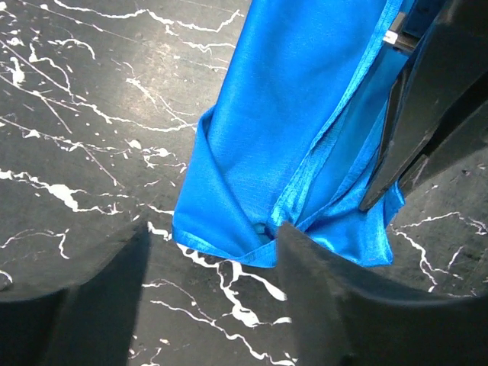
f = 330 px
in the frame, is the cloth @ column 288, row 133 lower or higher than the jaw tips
Higher
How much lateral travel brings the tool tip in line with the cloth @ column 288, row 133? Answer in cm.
Right 5.0 centimetres
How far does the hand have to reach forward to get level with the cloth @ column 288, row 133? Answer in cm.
About 8.4 centimetres
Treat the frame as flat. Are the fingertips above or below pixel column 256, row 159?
Below
